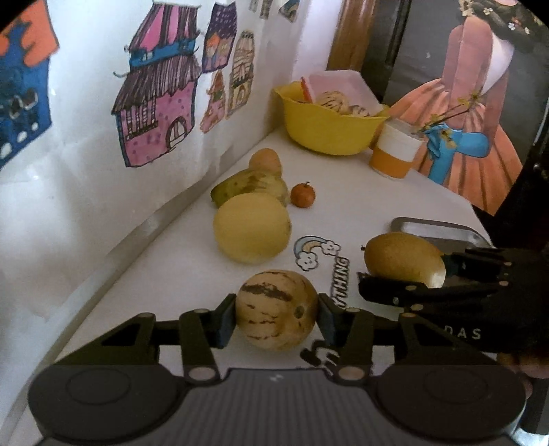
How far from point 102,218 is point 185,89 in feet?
0.35

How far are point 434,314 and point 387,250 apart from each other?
0.238ft

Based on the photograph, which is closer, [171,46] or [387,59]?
[171,46]

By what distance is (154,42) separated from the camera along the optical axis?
103mm

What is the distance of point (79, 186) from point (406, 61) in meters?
0.81

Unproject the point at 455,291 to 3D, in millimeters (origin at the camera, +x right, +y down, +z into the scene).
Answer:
(98, 29, 112)

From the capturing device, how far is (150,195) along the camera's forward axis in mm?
168

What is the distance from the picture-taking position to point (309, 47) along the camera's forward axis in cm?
44.2

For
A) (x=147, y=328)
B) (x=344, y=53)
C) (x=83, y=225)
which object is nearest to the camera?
(x=147, y=328)

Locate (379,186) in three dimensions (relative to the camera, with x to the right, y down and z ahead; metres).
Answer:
(0.172, -0.086, 0.394)

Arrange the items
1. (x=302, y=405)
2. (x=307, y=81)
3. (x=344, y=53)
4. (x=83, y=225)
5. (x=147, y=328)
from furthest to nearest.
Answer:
(x=344, y=53), (x=307, y=81), (x=83, y=225), (x=147, y=328), (x=302, y=405)

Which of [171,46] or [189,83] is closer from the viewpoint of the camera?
[171,46]

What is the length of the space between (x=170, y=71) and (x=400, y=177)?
17.02 inches

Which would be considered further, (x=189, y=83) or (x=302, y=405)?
(x=189, y=83)

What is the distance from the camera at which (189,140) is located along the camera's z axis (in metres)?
0.19

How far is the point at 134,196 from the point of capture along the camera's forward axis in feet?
0.50

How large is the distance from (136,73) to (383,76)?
0.74 metres

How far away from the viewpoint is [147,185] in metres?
0.16

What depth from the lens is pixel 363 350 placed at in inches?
2.75

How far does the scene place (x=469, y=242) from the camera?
0.32 meters

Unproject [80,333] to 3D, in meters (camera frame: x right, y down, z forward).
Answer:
(-0.133, 0.065, 0.125)

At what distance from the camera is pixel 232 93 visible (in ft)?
0.75

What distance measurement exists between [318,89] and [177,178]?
28.9 cm
